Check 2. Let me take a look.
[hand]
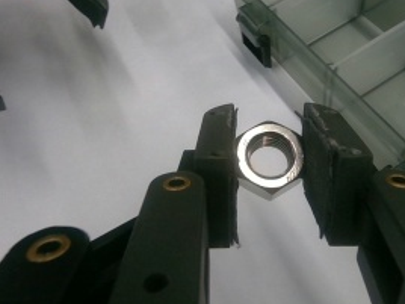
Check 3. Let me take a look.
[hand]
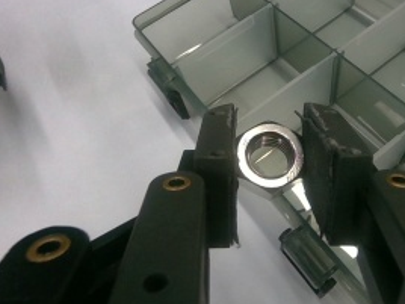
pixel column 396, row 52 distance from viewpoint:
18 cm.
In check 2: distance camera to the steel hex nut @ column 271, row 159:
17 cm.
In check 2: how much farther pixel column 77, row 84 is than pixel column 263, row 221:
8 cm.
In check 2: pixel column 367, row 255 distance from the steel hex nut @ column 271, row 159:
10 cm.
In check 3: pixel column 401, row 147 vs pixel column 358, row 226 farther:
Pixel column 401, row 147.
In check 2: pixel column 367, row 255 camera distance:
7 cm.
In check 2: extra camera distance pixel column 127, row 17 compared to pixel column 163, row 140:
6 cm.
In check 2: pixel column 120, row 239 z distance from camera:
7 cm.
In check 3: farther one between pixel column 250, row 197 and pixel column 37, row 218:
Pixel column 37, row 218.
